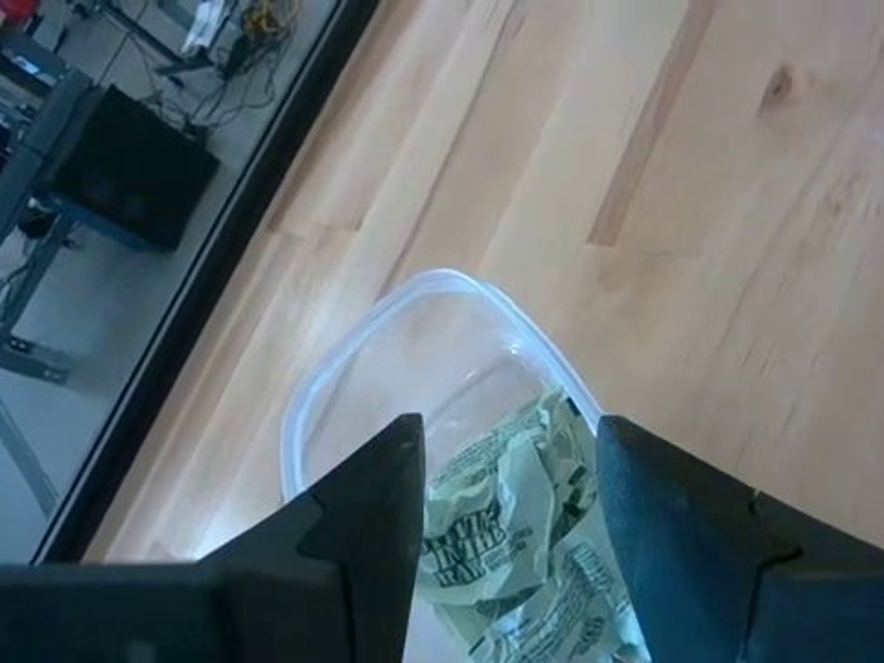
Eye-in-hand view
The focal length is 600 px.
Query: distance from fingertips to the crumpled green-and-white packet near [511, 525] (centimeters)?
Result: Right now, the crumpled green-and-white packet near [511, 525] is 4.7 centimeters from the gripper tips.
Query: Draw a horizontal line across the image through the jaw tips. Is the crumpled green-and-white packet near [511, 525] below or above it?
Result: In the image, the crumpled green-and-white packet near [511, 525] is below the jaw tips.
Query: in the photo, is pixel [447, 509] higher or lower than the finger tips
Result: In the photo, pixel [447, 509] appears lower than the finger tips.
